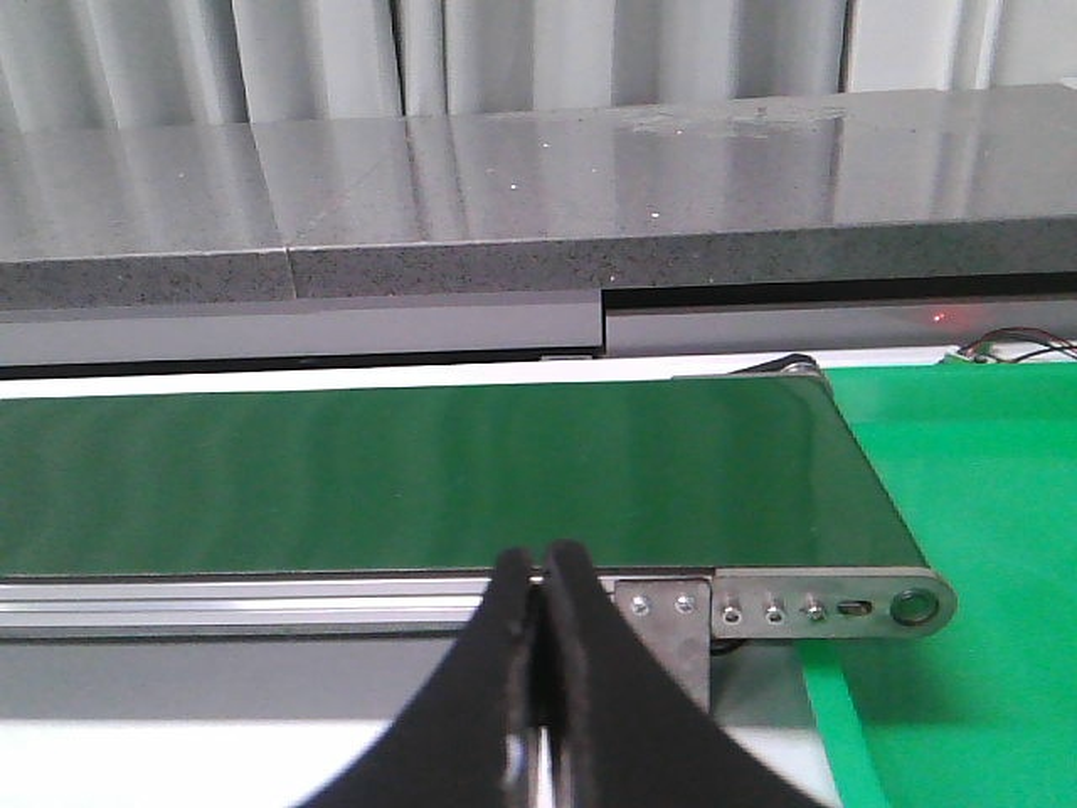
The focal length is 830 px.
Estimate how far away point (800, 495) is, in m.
0.329
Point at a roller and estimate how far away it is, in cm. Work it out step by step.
Position in the image: (917, 608)
Opposite edges: (891, 607), (939, 607)
Span in pixels = 939 - 891 = 48 px
Real span ~ 1.6 cm
Distance = focal length * real span / span in pixels = 830 * 1.6 / 48 = 27.7 cm
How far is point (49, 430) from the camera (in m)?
0.415
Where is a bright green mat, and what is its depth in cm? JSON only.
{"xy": [968, 507], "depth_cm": 42.3}
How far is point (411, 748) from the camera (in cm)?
6.9
